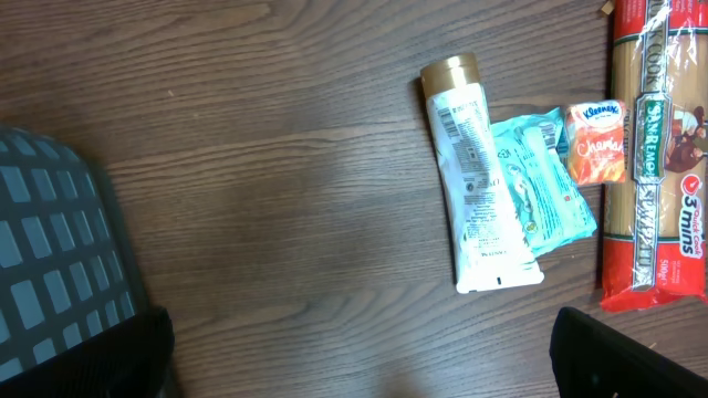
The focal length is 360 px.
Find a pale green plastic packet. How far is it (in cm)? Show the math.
Position in the image: (554, 211)
Endpoints: (524, 117), (563, 243)
Size in the image = √((563 − 524)² + (243 − 117)²) = 132 px
Actual size ≈ 12.0 cm
Distance from the camera = focal length × actual size / size in the image = 360 × 12.0 / 132 = 32.7 cm
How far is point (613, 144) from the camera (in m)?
0.310
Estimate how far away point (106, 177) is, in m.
0.336
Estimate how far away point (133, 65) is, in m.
0.330
